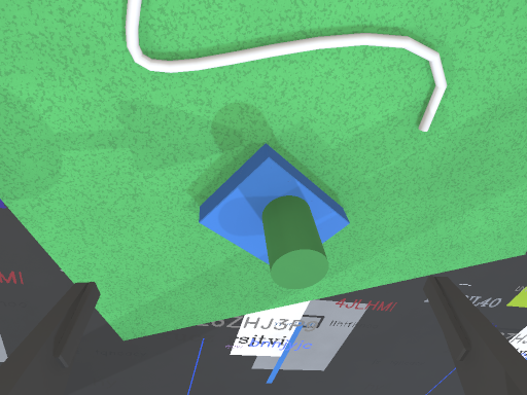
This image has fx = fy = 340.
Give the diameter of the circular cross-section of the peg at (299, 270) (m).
about 0.03 meters
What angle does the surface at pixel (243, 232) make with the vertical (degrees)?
about 90°
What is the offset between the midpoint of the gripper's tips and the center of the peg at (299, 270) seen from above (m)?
about 0.04 meters
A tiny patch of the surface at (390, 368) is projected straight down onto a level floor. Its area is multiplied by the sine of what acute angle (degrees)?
about 90°
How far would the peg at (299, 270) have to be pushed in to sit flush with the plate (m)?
about 0.04 meters
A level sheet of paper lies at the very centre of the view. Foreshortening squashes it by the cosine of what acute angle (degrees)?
about 37°
